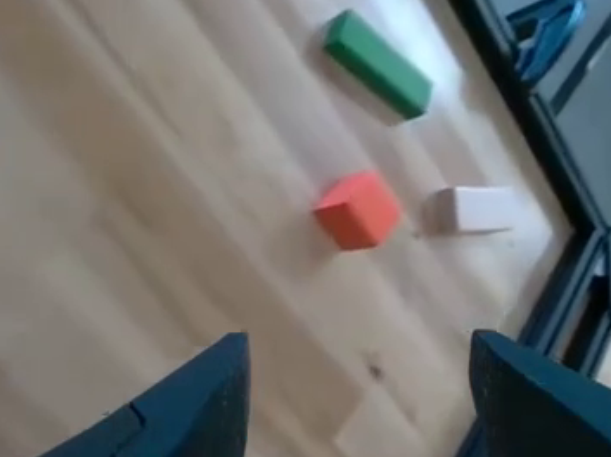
**Question:** If the green bar tows the small tan block at pixel column 476, row 210 behind it, which way is the pair heading in the image, right or left?
(1) right (2) left
**Answer:** 2

**Question:** Suppose a hand passes sideways just in front of the lens, blocking the green bar later than the small tan block at pixel column 476, row 210. From which side, left or right, did it enter?
(1) left (2) right
**Answer:** 2

